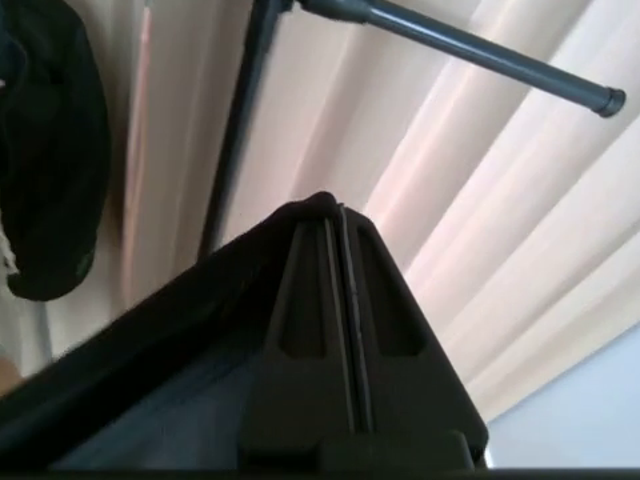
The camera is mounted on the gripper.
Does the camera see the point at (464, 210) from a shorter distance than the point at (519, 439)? Yes
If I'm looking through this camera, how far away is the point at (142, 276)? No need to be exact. 87cm
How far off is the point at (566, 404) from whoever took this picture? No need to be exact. 117cm
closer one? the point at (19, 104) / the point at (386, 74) The point at (19, 104)
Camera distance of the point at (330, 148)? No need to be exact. 73cm
